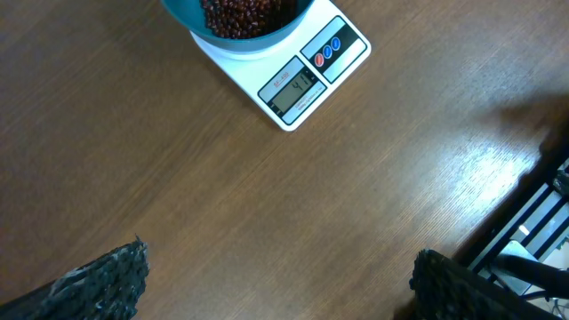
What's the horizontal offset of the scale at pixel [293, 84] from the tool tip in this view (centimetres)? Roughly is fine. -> Right 1 centimeter
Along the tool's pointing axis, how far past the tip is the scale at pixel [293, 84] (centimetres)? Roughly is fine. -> Approx. 28 centimeters
